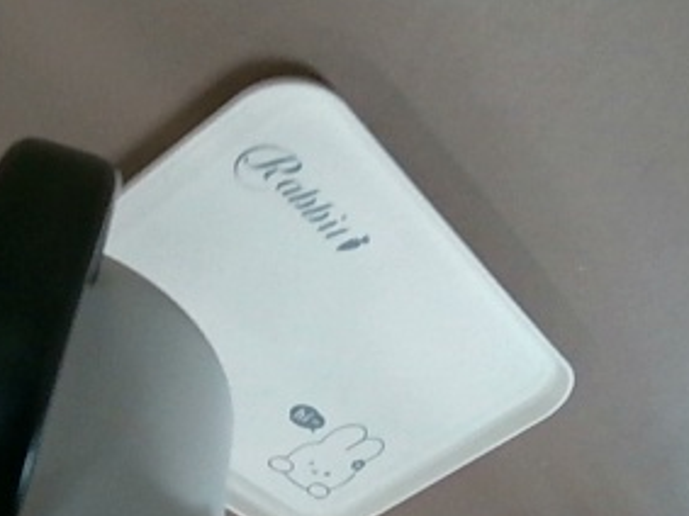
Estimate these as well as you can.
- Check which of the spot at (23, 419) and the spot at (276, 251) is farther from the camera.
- The spot at (276, 251).
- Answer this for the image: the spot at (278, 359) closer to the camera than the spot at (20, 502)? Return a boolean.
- False
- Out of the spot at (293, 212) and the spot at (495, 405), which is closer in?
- The spot at (293, 212).
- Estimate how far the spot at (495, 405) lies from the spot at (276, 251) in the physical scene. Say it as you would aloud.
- Twenty centimetres.
